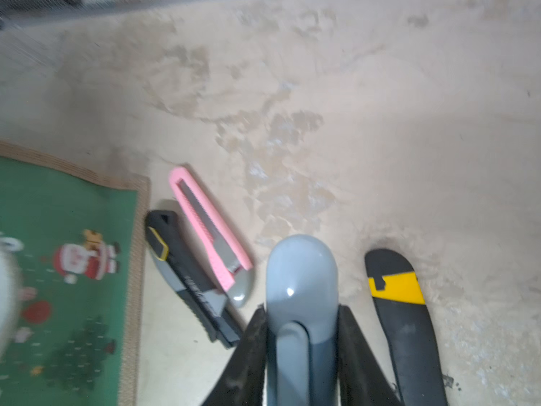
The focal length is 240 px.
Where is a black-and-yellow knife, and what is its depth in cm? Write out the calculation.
Pixel: (392, 280)
Opposite edges: (385, 334), (431, 321)
Size in the image = √((431 - 385)² + (334 - 321)²) = 48 px
True size ≈ 3.6 cm
Depth = focal length × true size / size in the image = 240 × 3.6 / 48 = 18.0 cm
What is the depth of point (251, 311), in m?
0.230
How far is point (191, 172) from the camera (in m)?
0.284
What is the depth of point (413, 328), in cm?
18.7
